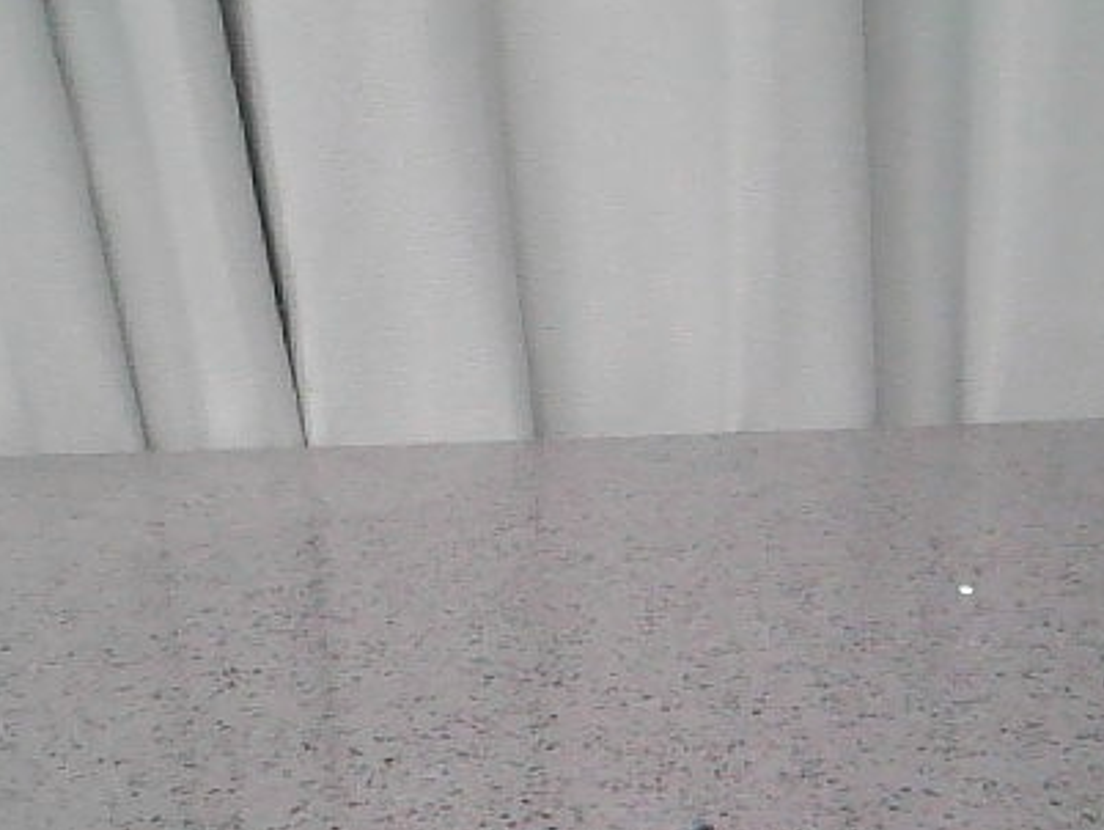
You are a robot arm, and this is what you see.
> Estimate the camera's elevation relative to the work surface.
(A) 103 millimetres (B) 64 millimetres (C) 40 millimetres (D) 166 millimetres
D
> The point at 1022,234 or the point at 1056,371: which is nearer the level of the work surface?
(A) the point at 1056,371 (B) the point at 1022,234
A
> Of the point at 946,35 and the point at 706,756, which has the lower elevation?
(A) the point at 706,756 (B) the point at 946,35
A
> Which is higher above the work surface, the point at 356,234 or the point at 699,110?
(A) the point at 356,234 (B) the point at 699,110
B
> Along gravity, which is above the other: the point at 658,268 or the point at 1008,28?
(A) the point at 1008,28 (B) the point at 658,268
A
